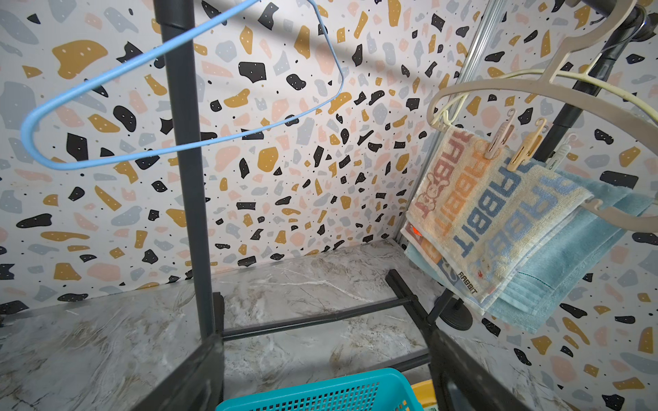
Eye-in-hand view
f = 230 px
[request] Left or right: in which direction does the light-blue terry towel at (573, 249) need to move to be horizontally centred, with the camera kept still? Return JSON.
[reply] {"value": "left"}
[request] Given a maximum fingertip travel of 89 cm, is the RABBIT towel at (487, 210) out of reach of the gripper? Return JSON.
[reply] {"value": false}
